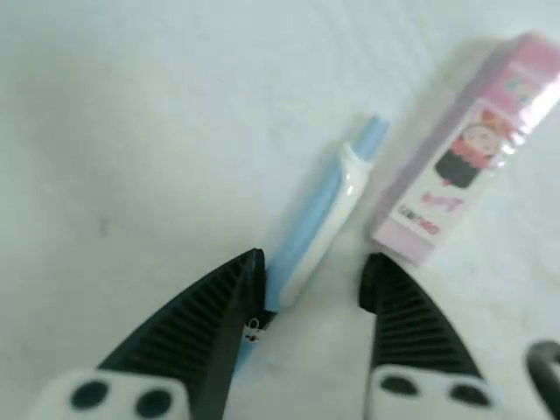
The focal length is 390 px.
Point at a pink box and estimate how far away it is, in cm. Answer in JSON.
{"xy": [468, 149], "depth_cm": 10.8}
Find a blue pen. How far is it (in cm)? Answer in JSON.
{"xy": [319, 214], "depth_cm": 12.4}
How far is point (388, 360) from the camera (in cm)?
8.6
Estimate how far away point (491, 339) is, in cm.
13.1
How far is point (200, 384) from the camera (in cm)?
8.2
